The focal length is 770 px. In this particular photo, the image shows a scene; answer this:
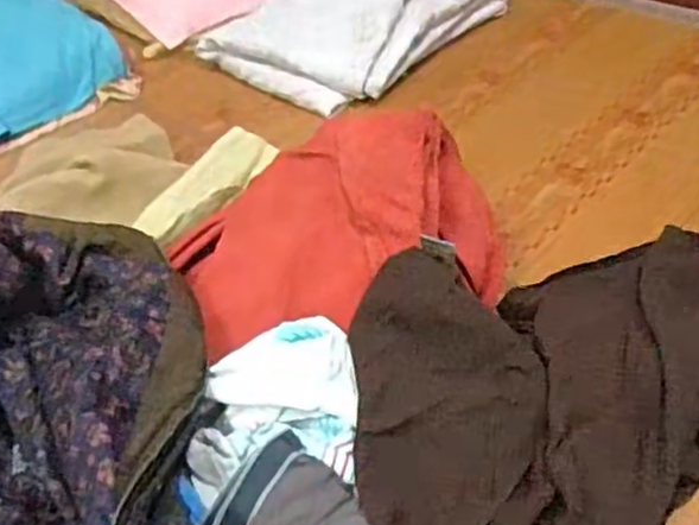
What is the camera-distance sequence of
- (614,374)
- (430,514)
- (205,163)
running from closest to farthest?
(430,514) → (614,374) → (205,163)

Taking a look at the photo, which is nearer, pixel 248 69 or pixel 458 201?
pixel 458 201

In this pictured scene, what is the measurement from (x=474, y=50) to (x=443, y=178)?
2.091ft

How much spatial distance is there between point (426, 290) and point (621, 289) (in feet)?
0.943

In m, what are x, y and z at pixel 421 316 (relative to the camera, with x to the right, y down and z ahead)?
(0.074, 0.055, 0.773)

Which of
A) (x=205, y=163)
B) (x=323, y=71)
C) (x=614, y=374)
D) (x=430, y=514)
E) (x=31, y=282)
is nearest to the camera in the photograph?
(x=430, y=514)

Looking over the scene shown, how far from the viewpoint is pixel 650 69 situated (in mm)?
1368

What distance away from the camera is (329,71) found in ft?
4.425

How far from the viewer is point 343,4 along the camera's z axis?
56.81 inches

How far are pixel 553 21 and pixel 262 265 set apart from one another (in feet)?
3.075

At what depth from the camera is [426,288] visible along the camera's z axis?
0.785 m

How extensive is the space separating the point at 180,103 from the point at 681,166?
883mm

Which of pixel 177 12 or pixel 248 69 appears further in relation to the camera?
pixel 177 12

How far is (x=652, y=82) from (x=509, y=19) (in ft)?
1.125

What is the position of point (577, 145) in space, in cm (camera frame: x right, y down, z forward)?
(36.0, -18.3, 121.6)

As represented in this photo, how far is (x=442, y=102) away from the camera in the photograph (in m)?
1.342

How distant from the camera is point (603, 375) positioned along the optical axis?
2.429ft

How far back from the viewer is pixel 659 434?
2.390 ft

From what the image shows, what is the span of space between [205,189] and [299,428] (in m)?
0.453

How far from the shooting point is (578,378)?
2.391 feet

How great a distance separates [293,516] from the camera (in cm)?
66.9

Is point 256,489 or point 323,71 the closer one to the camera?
point 256,489

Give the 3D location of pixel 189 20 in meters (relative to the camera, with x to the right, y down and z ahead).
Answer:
(-0.340, -0.513, 1.683)
